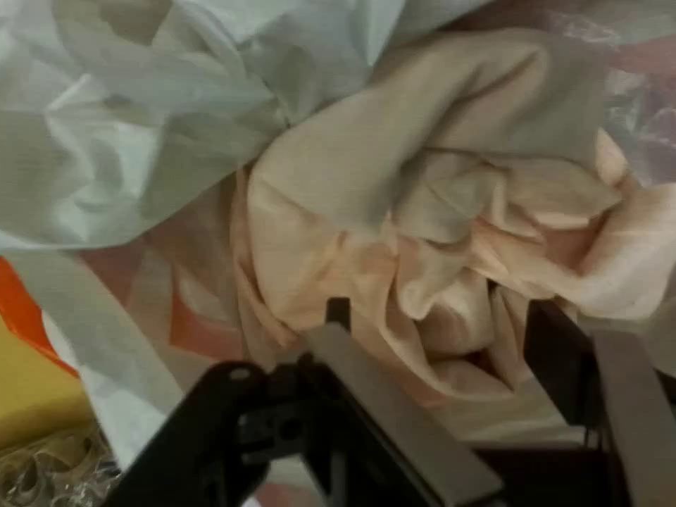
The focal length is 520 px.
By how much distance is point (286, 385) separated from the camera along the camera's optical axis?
109mm

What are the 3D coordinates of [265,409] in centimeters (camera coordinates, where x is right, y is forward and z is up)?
(-1.5, 10.4, -3.1)

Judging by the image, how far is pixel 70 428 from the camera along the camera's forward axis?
354 millimetres

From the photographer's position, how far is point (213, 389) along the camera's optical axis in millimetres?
105

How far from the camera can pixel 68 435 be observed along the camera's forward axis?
1.130ft

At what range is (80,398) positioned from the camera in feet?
1.114

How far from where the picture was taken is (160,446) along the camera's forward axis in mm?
89

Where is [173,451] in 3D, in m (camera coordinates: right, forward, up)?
(-0.028, 0.088, -0.033)

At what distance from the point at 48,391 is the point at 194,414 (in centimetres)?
29.3

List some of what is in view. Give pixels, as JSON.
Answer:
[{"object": "pale pink cloth", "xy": [450, 203]}]

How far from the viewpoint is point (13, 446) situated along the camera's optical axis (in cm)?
36.6

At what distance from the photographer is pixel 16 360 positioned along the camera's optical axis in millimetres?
319
